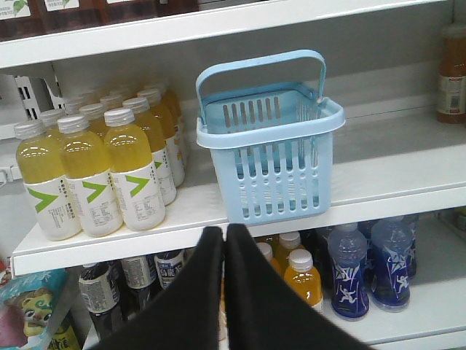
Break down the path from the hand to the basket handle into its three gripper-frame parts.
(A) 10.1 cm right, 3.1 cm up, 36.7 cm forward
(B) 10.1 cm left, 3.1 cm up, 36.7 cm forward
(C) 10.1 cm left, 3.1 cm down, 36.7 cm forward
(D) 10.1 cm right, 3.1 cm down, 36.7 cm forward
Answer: A
